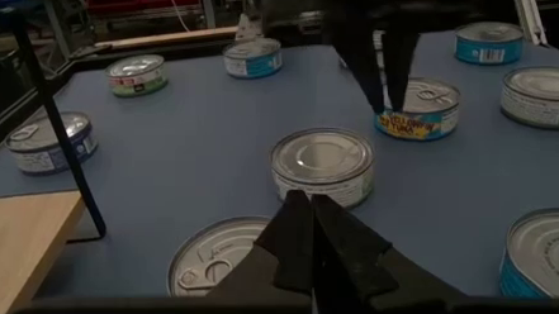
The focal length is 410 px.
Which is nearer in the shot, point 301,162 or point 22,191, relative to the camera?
point 301,162

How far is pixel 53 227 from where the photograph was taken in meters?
0.277

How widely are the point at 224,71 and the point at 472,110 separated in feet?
1.164

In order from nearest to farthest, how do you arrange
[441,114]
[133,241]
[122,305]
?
[122,305] → [133,241] → [441,114]

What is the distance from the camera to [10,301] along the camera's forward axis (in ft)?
0.738

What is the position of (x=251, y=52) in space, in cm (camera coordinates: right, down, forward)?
(-4.1, -15.1, 59.0)

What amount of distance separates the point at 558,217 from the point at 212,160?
291 mm

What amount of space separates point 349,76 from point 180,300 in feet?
1.781

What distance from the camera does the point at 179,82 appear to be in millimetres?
604

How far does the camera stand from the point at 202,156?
420mm

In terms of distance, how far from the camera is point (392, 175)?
1.177 ft

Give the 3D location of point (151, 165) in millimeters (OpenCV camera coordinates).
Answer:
(-130, 8, 416)

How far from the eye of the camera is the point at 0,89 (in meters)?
2.087

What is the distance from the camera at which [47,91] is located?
0.878 ft

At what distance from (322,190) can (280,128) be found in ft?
0.493

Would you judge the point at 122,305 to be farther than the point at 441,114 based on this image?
No

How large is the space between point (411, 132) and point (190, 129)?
0.242 meters

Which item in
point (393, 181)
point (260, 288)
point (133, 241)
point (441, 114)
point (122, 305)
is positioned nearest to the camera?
point (122, 305)

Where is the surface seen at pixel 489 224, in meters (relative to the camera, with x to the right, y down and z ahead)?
(0.152, 0.049, 0.297)

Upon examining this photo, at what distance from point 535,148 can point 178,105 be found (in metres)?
0.406

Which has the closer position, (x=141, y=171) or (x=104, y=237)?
(x=104, y=237)

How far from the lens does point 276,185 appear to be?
0.349m

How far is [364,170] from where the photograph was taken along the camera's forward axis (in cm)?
32.1
